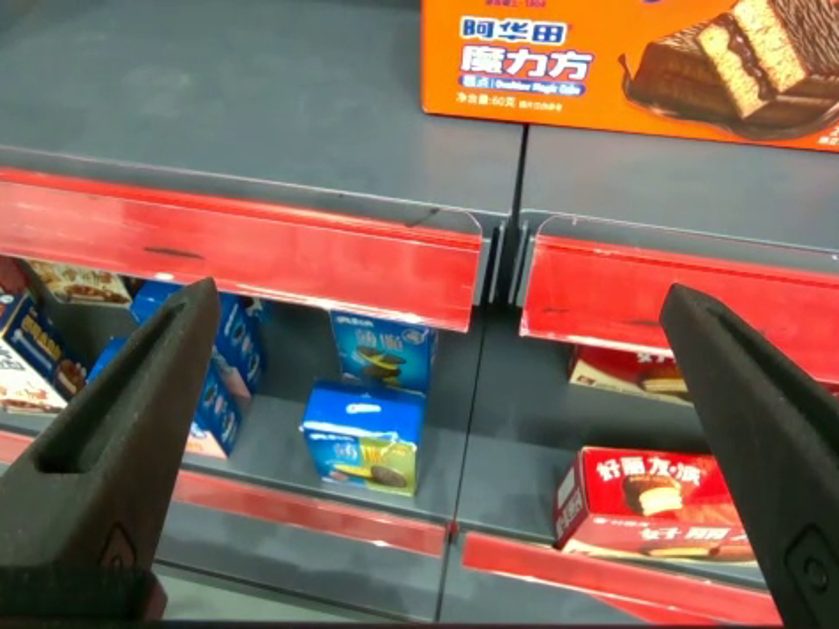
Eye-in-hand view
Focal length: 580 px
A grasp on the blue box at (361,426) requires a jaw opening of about 0.10 metres.
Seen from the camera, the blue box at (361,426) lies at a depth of 0.48 metres.
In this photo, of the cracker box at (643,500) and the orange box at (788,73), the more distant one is the cracker box.
